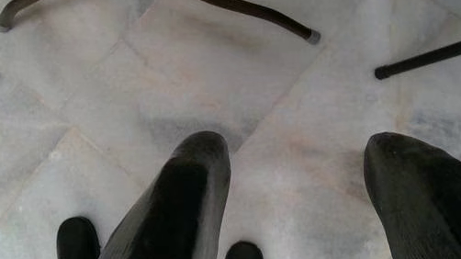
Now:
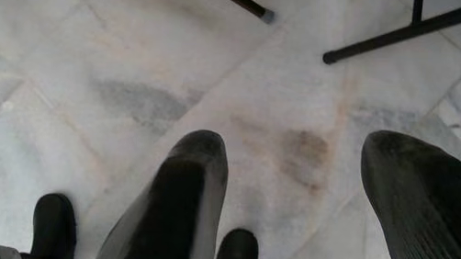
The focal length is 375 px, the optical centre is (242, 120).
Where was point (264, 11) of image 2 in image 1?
[311, 32]
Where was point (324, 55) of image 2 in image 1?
[376, 71]
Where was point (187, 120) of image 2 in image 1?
[245, 151]
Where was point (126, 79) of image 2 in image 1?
[176, 115]
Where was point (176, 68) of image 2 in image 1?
[226, 99]
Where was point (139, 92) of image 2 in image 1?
[191, 127]
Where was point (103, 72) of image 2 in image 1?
[151, 110]
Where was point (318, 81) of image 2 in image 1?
[372, 97]
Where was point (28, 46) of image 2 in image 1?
[70, 91]
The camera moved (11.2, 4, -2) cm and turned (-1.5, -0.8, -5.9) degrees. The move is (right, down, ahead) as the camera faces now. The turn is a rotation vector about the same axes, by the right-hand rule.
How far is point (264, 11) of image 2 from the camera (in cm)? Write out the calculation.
Match in image 1: (311, 32)
Lens distortion: small
With the camera's turn undone = (311, 32) rotated by (1.5, 0.8, 5.9) degrees = (326, 29)
Parallax in x = 326 - 264 = 62 px
Pixels from centre = 326 - 242 = 84 px
Depth = (focal length * move right - pixels from centre * move ahead) / parallax = (375 * 11.2 - 84 * (-2)) / 62 = (4200 - (-168)) / 62 = 4368 / 62 = 70.5 cm
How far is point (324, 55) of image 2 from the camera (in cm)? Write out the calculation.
Match in image 1: (376, 71)
Lens distortion: small
With the camera's turn undone = (376, 71) rotated by (1.5, 0.8, 5.9) degrees = (387, 75)
Parallax in x = 387 - 324 = 63 px
Pixels from centre = 387 - 242 = 145 px
Depth = (focal length * move right - pixels from centre * move ahead) / parallax = (375 * 11.2 - 145 * (-2)) / 63 = (4200 - (-290)) / 63 = 4490 / 63 = 71.3 cm
